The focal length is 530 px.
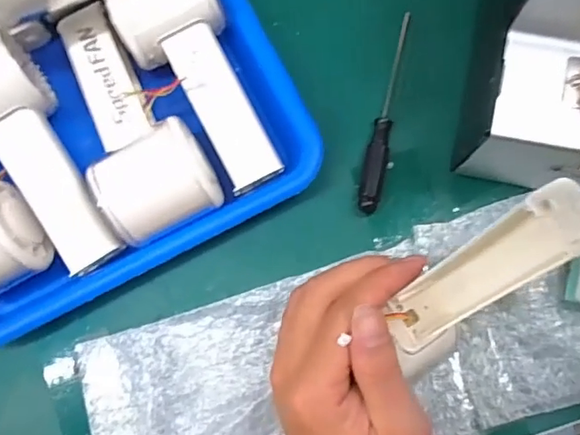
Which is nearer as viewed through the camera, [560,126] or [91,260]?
[560,126]

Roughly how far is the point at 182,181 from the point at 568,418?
262mm

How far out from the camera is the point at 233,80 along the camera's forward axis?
322 millimetres

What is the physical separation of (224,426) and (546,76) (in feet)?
0.839

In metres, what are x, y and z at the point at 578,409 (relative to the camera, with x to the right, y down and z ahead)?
(0.167, 0.112, 0.307)

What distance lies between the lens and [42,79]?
34.9cm

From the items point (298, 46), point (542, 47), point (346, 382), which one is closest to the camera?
point (346, 382)

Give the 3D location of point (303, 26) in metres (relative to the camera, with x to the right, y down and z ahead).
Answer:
(0.009, -0.127, 0.359)

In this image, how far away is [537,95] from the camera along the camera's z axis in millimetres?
262

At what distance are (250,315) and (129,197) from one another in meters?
0.101

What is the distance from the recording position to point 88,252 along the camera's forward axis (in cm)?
31.0

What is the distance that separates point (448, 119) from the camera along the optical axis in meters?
0.342

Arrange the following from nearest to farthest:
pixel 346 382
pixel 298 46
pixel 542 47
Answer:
1. pixel 346 382
2. pixel 542 47
3. pixel 298 46

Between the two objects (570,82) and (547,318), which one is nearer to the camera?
(570,82)

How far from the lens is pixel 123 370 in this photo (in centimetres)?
32.3

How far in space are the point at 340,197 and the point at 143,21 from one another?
157mm

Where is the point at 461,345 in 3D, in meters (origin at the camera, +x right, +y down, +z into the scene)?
(0.102, 0.077, 0.318)

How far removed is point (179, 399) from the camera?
317mm

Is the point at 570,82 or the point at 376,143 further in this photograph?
the point at 376,143

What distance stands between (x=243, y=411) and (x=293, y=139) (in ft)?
0.537

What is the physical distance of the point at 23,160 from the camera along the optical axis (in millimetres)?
311

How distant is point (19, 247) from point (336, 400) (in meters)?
0.191

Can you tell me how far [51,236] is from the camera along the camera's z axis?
1.026 feet
